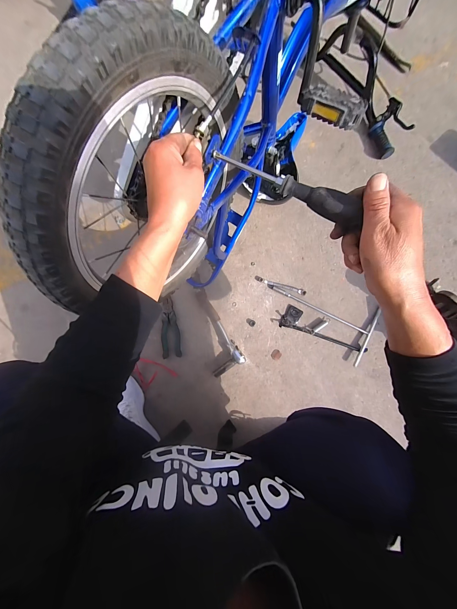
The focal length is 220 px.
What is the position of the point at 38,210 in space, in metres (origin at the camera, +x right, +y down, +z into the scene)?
(-0.161, -0.080, 0.189)

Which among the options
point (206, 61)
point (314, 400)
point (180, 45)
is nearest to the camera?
point (180, 45)

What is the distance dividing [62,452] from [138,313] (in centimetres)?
15.6

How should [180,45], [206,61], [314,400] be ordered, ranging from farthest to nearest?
[314,400] > [206,61] > [180,45]

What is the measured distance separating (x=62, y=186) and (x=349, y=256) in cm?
29.8

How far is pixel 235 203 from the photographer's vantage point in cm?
69.7

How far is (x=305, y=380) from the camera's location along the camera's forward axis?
0.63m

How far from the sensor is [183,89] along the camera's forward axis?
249 mm

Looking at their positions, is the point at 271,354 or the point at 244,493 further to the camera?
the point at 271,354

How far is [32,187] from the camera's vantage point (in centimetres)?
17.7

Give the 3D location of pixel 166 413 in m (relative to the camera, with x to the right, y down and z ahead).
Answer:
(-0.178, 0.315, 0.638)

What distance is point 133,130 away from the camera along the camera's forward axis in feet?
0.98

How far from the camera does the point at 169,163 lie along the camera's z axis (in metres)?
0.24

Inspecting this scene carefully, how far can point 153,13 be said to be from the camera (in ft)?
0.61

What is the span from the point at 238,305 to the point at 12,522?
556 millimetres

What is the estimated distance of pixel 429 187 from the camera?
2.032ft

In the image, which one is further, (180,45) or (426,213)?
(426,213)

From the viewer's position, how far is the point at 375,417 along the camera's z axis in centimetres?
60.6

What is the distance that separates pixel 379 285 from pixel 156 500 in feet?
0.96

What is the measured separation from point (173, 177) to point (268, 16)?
0.24 m

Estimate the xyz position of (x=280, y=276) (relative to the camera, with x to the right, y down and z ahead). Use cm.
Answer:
(15.3, -8.3, 66.0)

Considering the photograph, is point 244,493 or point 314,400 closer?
point 244,493

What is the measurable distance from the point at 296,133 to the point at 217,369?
0.67m
